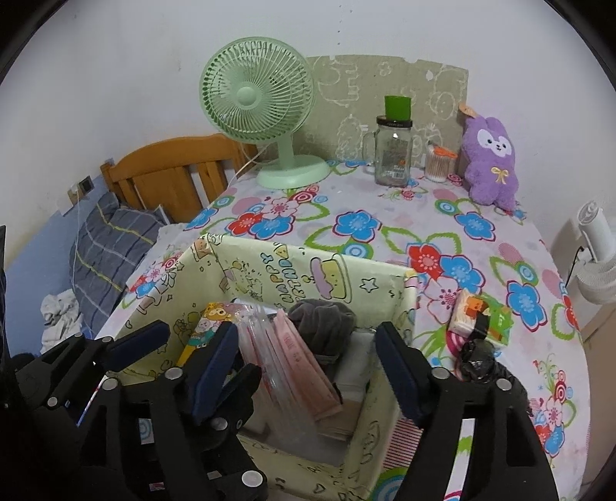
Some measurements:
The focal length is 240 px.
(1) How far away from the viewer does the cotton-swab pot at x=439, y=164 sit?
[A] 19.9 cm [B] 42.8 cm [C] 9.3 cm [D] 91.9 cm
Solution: B
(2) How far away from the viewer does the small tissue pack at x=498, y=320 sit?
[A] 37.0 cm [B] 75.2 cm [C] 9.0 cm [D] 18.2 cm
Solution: D
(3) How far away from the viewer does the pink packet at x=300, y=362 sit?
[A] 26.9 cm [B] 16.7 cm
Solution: B
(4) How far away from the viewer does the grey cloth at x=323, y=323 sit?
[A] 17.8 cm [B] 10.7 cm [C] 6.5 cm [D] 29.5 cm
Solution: A
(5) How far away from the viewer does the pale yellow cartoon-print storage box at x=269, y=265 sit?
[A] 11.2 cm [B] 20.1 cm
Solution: B
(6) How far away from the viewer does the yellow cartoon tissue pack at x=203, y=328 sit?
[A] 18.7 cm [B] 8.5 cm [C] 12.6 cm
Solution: A
